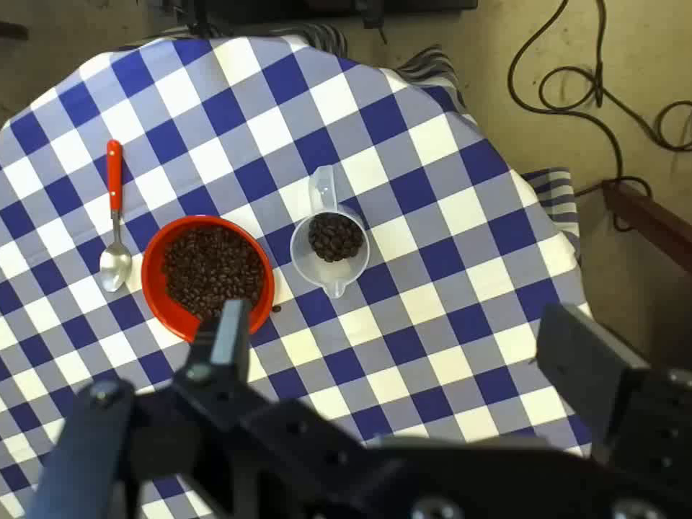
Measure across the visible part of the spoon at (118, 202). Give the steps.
Real span ≈ 18.5 cm
Opposite edges: (114, 291), (121, 147)
Span in the image = √((121 − 114)² + (291 − 147)²) = 144 px
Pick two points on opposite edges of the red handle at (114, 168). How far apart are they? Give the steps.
Real span ≈ 8.7 cm
Opposite edges: (114, 140), (114, 210)
Span in the image = 210 − 140 = 70 px
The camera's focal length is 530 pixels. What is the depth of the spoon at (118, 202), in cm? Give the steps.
Distance = focal length × real span ÷ span in the image = 530 × 18.5 ÷ 144 = 68.1 cm
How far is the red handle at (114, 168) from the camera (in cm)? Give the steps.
Distance = focal length × real span ÷ span in the image = 530 × 8.7 ÷ 70 = 65.9 cm
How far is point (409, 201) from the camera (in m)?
0.603
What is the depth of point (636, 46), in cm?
115.8
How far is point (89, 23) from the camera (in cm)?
135.9
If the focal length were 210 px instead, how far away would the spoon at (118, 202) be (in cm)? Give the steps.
Distance = focal length × real span ÷ span in the image = 210 × 18.5 ÷ 144 = 27.0 cm
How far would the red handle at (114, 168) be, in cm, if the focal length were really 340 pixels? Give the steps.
Distance = focal length × real span ÷ span in the image = 340 × 8.7 ÷ 70 = 42.3 cm
